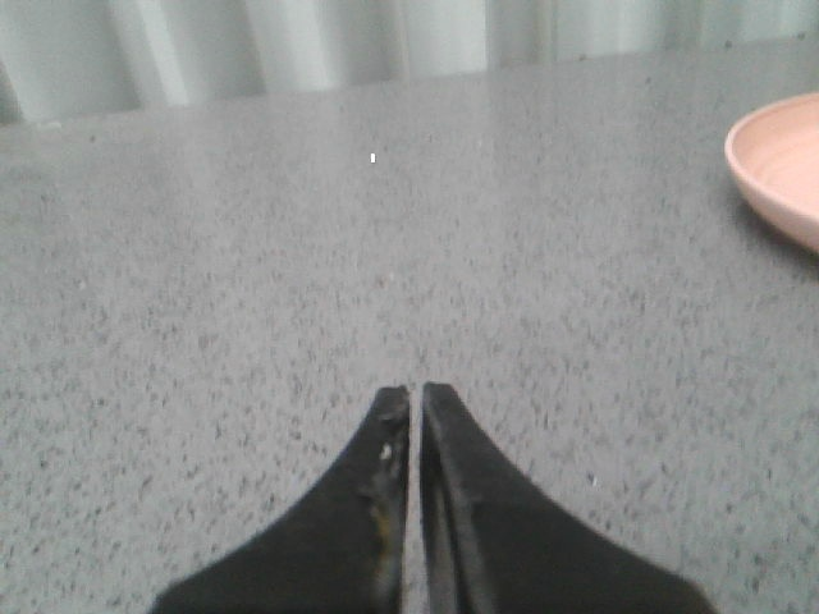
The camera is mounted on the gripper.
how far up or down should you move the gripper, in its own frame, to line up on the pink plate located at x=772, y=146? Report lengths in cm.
up: 2.2 centimeters
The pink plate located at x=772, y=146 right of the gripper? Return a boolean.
true
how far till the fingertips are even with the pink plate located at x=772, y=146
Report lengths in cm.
23.0 centimeters
